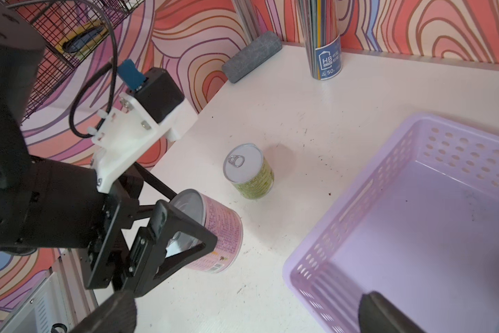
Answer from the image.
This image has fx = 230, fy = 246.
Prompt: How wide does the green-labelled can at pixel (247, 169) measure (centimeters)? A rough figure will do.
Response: 7

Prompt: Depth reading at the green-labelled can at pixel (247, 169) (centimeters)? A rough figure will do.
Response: 39

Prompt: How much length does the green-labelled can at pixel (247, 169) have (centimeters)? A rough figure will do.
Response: 10

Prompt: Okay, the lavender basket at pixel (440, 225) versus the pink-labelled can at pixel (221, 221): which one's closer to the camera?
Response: pink-labelled can

